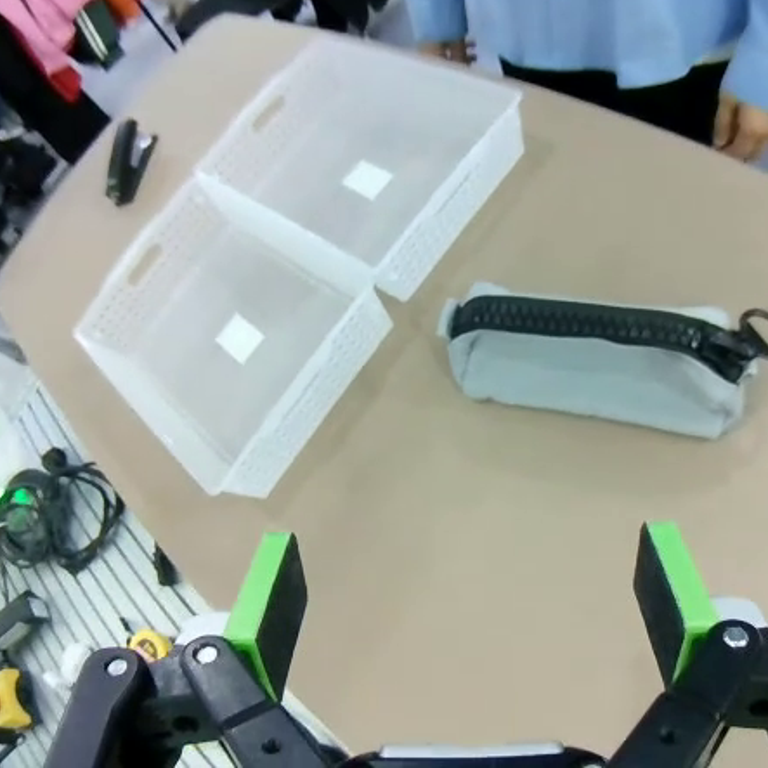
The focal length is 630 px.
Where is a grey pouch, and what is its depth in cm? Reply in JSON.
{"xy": [650, 390], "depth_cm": 46.1}
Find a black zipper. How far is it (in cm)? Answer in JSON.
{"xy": [727, 351], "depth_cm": 38.1}
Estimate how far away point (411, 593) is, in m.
0.459
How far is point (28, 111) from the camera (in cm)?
150.1
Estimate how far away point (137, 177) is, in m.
0.760
